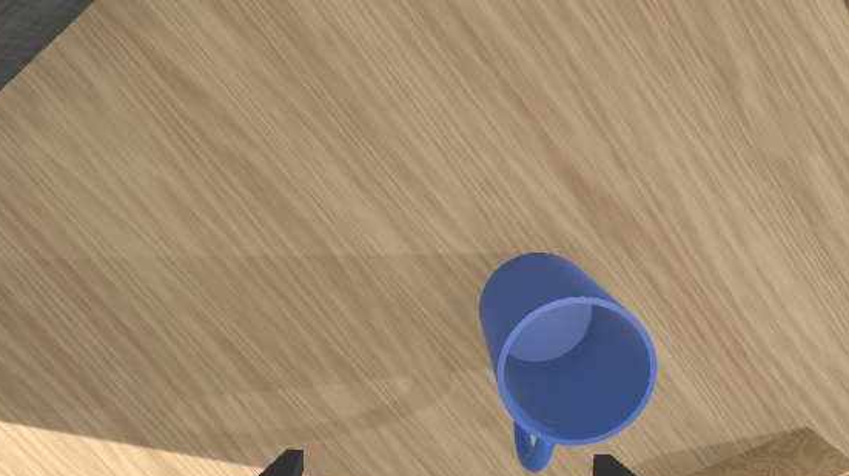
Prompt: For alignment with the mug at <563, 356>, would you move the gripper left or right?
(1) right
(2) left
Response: 1

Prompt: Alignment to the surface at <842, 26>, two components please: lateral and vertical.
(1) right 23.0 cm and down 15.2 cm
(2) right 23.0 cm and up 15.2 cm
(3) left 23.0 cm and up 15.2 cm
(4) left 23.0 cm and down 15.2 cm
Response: 2

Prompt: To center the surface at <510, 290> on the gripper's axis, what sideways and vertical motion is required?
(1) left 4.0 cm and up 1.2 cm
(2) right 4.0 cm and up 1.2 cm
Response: 2

